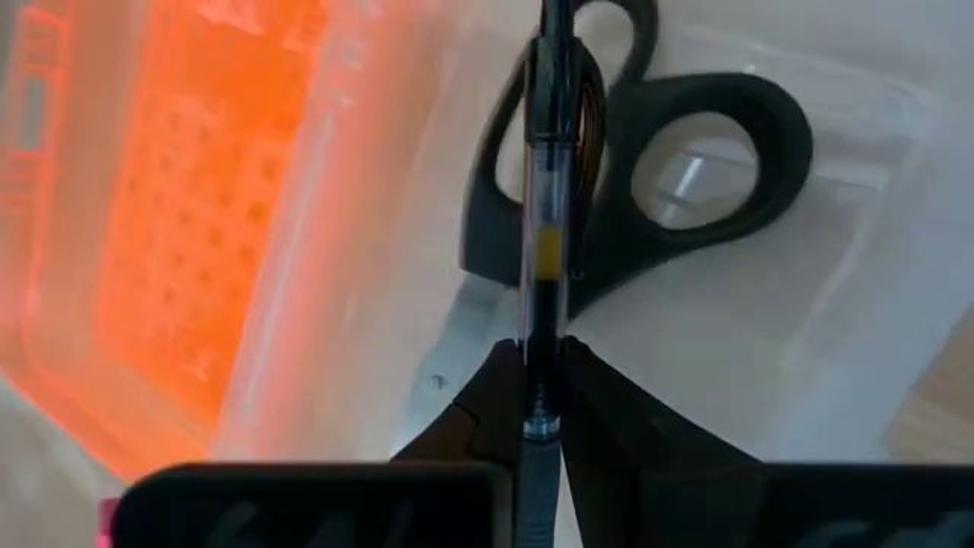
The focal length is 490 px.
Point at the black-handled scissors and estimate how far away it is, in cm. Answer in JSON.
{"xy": [627, 244], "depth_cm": 11.3}
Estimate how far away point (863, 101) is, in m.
0.099
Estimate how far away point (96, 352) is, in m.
0.217
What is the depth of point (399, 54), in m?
0.148
